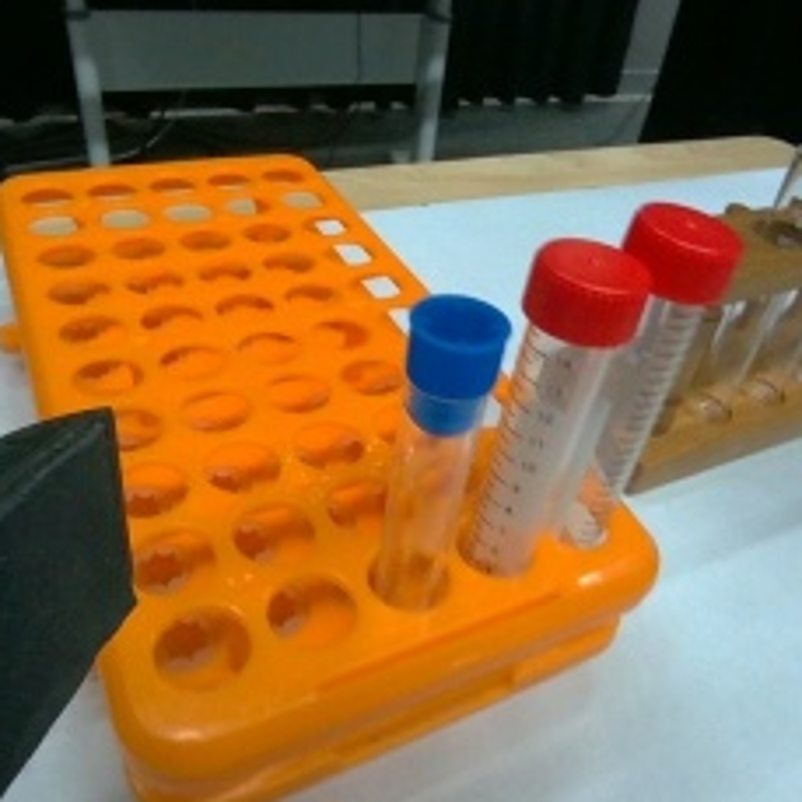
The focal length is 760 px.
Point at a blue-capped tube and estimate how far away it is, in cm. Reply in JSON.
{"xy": [460, 327], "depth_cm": 12.1}
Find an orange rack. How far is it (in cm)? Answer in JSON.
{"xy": [211, 292], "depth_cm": 24.1}
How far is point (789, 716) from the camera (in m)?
0.205
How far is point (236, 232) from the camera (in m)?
0.272
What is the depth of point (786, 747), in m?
0.198
